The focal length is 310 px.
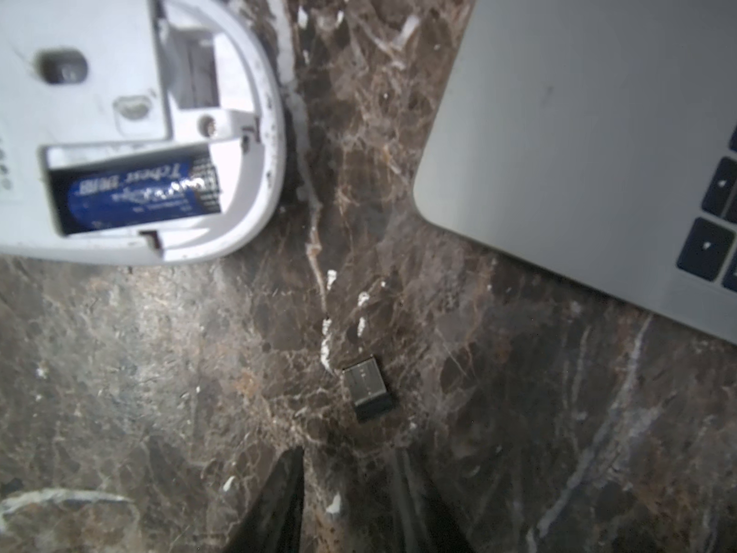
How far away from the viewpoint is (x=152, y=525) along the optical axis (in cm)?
10.6

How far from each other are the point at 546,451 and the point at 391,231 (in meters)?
0.099

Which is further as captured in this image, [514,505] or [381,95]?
[514,505]

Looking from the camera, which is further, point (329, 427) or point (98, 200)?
point (329, 427)

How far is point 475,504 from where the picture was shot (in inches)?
4.80

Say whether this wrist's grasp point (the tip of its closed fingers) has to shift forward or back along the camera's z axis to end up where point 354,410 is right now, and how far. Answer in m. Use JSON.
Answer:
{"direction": "forward", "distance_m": 0.018}

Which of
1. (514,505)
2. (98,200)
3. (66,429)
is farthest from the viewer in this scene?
(514,505)

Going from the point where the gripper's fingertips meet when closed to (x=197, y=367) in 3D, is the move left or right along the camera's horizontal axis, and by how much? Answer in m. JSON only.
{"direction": "left", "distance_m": 0.053}

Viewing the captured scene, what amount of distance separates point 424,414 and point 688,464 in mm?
111

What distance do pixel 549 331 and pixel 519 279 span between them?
0.022 metres

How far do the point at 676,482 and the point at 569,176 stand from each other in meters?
0.125

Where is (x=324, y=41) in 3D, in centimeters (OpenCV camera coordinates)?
(-1.4, -6.9, 9.8)

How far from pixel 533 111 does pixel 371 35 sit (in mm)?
56

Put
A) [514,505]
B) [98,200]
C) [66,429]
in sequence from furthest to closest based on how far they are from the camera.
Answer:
[514,505] > [66,429] > [98,200]

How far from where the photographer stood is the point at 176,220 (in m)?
0.072

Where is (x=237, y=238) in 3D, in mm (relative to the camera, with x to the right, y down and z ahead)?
(-34, -9, 78)

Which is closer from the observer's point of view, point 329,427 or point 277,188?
point 277,188

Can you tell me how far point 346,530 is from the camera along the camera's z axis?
116 millimetres

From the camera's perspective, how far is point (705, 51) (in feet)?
0.355

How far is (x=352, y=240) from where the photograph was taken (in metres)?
0.105

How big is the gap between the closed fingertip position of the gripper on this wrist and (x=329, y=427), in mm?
19

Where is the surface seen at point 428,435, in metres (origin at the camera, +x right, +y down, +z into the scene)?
(0.022, 0.055, 0.116)

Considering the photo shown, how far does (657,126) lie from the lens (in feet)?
0.357

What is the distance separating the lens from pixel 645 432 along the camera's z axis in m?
0.128

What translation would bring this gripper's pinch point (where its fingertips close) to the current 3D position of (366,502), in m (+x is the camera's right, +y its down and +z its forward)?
(0.006, 0.027, 0.022)

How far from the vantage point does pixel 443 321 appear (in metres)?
0.113

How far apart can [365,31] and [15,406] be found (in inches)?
6.49
